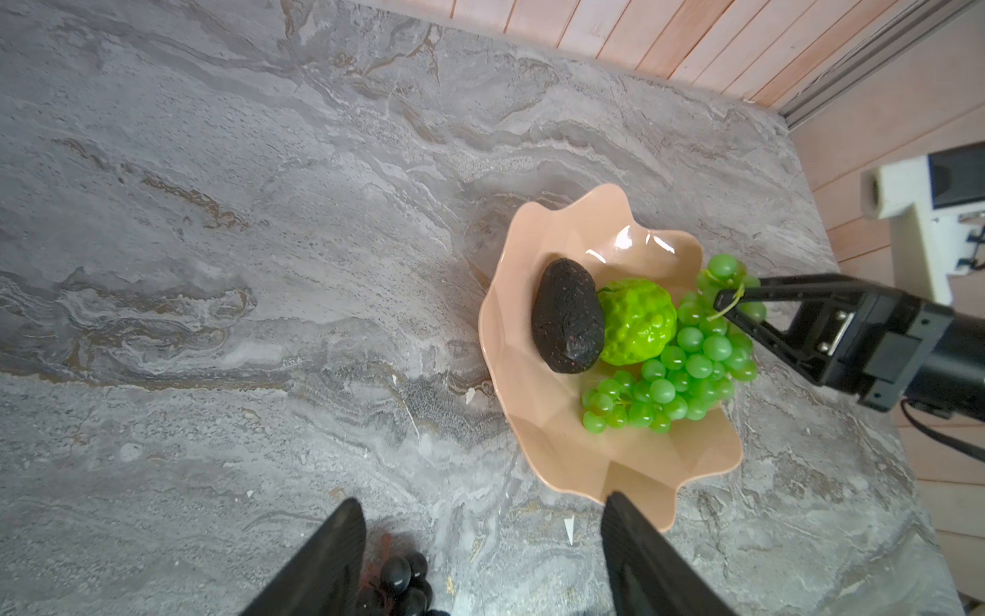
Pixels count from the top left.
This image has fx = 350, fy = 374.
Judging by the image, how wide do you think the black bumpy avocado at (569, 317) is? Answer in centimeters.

5.8cm.

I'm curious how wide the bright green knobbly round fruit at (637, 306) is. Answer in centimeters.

5.6cm.

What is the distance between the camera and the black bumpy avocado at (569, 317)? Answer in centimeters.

26.8cm.

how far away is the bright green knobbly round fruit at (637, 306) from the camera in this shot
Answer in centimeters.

27.2cm.

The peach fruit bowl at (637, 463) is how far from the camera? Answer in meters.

0.278m.

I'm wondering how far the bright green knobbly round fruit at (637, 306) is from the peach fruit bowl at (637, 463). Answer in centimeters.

11.8cm.

